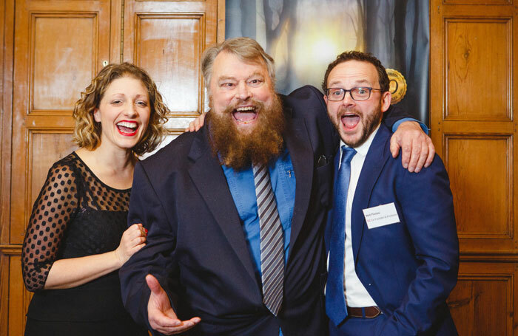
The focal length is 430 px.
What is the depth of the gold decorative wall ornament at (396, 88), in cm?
337.9
